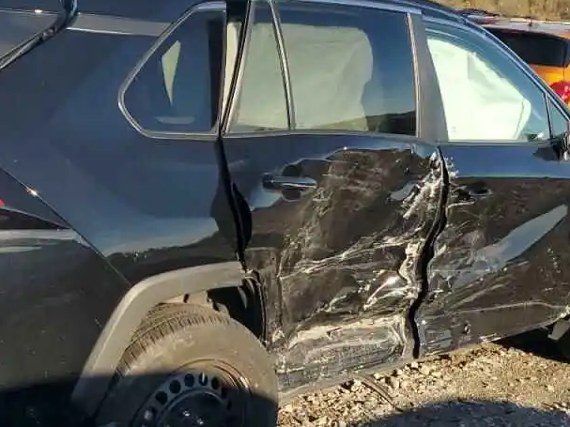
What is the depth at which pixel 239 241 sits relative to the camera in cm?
318

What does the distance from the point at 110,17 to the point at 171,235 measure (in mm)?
732

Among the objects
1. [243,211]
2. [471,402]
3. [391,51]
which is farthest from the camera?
[471,402]

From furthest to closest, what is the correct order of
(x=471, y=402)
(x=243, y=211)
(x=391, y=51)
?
1. (x=471, y=402)
2. (x=391, y=51)
3. (x=243, y=211)

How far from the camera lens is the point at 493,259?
425 centimetres

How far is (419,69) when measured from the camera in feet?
13.0

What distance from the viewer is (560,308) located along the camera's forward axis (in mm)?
4761

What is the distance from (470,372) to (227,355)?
2167 mm

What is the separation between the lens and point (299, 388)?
3.59 m

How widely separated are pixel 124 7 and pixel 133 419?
1.35m

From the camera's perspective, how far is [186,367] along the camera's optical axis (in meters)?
3.08

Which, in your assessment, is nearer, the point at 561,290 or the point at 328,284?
the point at 328,284

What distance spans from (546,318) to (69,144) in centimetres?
284

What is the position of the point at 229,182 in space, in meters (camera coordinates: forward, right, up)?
(3.14, -0.19, 0.11)

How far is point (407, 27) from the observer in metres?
3.96

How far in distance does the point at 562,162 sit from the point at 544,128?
19cm

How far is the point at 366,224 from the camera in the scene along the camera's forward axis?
3.61 metres

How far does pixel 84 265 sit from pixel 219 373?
0.70 metres

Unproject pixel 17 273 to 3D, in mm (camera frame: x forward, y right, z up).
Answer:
(2637, -782, -176)

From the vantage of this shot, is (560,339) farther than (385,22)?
Yes

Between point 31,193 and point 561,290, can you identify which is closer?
point 31,193

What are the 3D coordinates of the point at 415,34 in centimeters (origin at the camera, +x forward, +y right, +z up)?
(399, 54, 75)

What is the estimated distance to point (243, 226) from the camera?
3176mm
